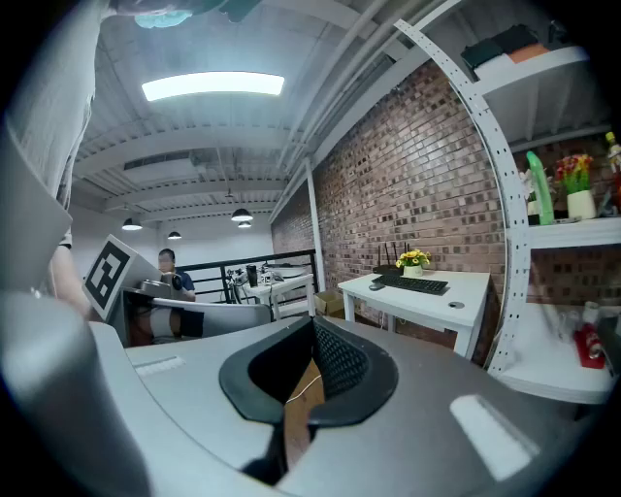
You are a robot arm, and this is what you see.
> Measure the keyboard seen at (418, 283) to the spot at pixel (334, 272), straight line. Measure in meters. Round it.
1.6m
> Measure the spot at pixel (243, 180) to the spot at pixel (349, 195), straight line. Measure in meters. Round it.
3.2m
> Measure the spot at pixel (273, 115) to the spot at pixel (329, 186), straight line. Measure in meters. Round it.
1.4m
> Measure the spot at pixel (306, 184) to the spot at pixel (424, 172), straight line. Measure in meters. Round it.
2.3m
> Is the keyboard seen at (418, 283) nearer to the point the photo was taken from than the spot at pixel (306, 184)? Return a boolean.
true
